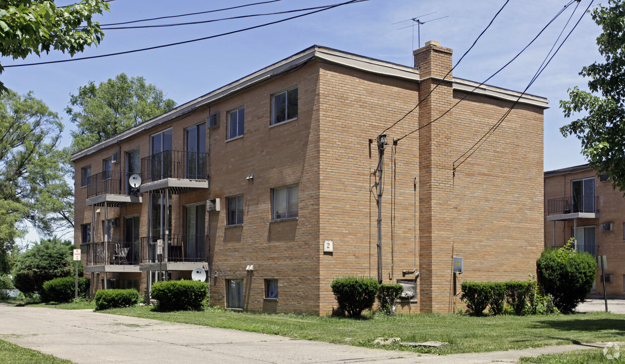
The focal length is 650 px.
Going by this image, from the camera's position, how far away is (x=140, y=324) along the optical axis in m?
17.4

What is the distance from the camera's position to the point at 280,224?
66.7ft

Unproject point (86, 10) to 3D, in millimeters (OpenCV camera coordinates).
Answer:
(-3378, -2557, 9711)

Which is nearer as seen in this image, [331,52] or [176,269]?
[331,52]

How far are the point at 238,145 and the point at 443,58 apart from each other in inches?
299

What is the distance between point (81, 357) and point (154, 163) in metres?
16.2

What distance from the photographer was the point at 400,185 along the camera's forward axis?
20.3m

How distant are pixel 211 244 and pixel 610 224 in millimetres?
25141

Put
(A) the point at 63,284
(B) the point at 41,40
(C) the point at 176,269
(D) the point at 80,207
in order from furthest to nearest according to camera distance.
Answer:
(D) the point at 80,207 > (A) the point at 63,284 > (C) the point at 176,269 > (B) the point at 41,40

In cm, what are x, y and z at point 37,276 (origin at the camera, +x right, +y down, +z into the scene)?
(-1363, 465, 3216)

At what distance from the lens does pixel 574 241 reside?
3819 centimetres

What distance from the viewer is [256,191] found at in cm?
2156

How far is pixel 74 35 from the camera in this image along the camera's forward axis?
382 inches

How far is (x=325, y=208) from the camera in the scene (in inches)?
738

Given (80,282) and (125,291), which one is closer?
(125,291)

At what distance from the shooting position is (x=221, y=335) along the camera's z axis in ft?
48.5

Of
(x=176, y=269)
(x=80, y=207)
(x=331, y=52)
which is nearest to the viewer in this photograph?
(x=331, y=52)

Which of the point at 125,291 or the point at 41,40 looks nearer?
the point at 41,40

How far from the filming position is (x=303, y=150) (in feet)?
64.1

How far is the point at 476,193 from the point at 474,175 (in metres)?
0.60

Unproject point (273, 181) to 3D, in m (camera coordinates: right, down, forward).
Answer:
(-1.23, -0.02, 20.73)

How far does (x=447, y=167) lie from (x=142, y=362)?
13049mm

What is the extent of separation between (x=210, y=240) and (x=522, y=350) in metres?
14.1
